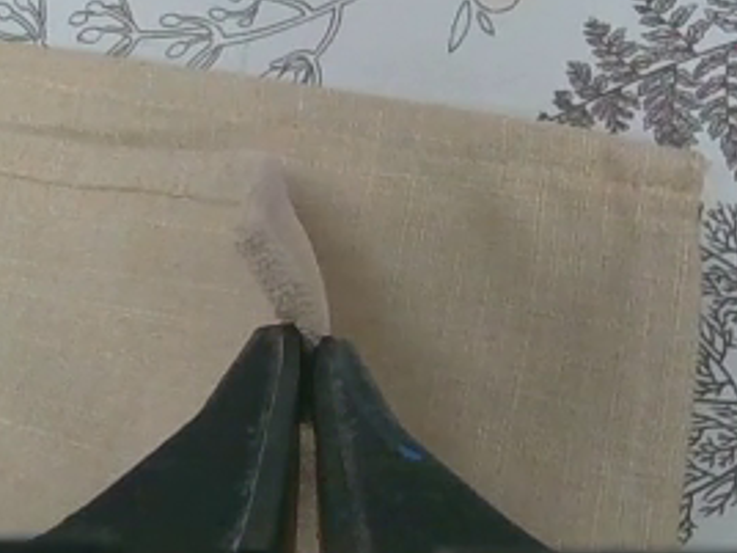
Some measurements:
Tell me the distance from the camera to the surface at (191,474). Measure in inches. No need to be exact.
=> 4
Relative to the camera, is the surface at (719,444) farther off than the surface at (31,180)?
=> No
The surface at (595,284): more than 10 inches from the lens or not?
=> No
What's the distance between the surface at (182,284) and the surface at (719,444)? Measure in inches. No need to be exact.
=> 4
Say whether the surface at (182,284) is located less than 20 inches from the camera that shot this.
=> Yes
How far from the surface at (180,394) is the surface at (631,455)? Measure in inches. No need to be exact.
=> 3
